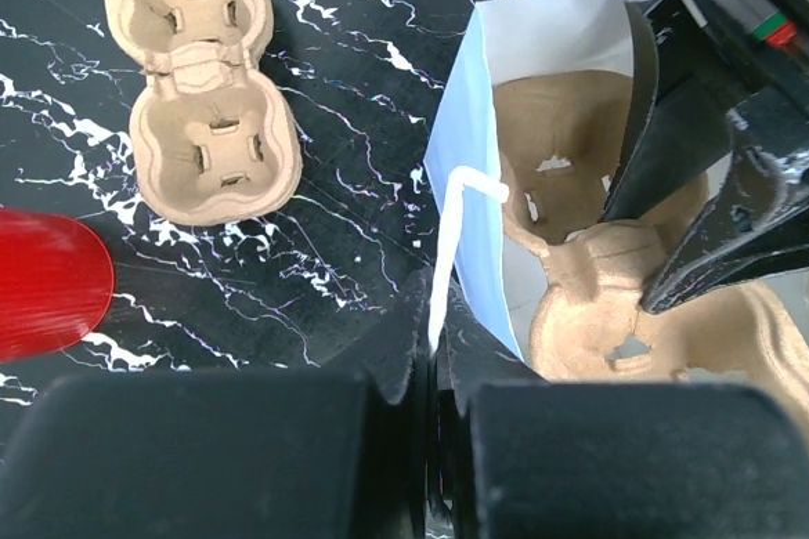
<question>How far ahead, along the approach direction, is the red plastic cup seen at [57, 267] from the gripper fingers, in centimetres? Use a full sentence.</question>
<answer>For the fingertips to be even with the red plastic cup seen at [57, 267], the arm must advance 12.0 cm.</answer>
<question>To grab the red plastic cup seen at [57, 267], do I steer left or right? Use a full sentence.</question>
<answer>Compared with the jaws, the red plastic cup seen at [57, 267] is off to the left.</answer>
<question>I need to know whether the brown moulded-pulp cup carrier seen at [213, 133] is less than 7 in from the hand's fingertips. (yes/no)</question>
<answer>No</answer>
